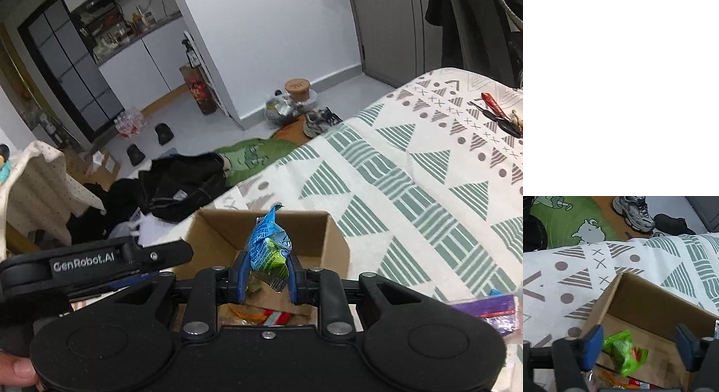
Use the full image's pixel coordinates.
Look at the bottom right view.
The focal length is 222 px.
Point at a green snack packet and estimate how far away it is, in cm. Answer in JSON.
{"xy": [626, 351], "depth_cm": 23.1}
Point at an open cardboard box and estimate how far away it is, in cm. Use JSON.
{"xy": [657, 298], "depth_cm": 24.3}
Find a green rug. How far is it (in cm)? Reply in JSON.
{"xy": [571, 212], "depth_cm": 98.1}
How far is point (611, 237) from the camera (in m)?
0.99
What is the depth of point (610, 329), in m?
0.28
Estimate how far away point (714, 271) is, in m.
0.45
